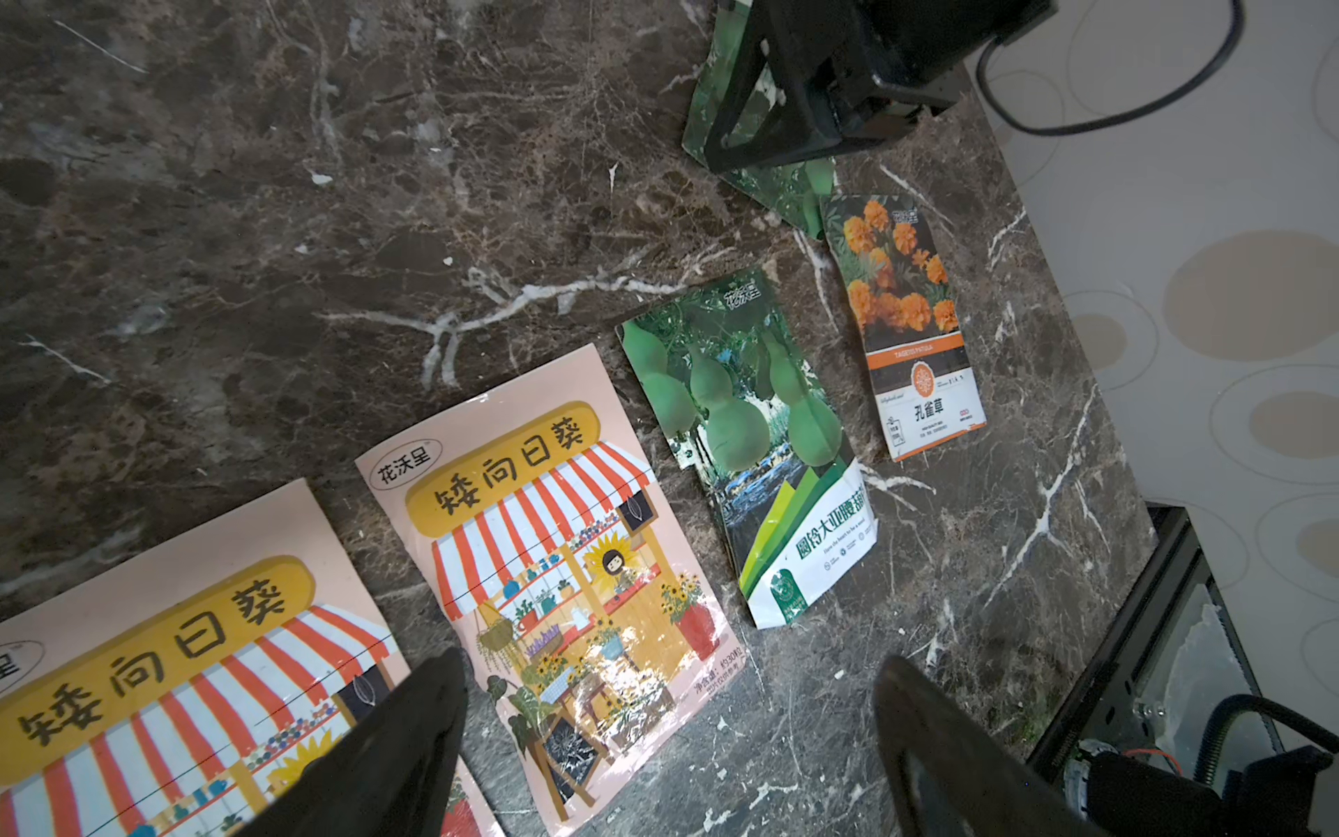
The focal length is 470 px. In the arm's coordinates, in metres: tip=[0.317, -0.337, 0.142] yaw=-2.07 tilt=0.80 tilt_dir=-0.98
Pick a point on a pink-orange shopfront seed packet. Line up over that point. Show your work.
Pink-orange shopfront seed packet: pixel (518, 492)
Going straight down, the gripper lands at: (542, 604)
Gap right in the picture ≈ -0.013 m
Gap up in the picture ≈ 0.044 m
Picture right, in the arm's axes = (cos(yaw), sin(yaw)) = (cos(-2.07), sin(-2.07)) = (-0.479, -0.878)
Picture up, in the arm's axes = (-sin(yaw), cos(yaw)) = (0.878, -0.479)
Move = gap right · picture right + gap up · picture up = -0.013 · (-0.479, -0.878) + 0.044 · (0.878, -0.479) = (0.045, -0.010) m
Target = tip + move = (0.317, -0.337) + (0.045, -0.010) = (0.362, -0.347) m
Distance to move = √(0.045² + (-0.010)²) = 0.046 m
Already lined up (within 0.02 m)? 0.046 ≥ 0.02, so no
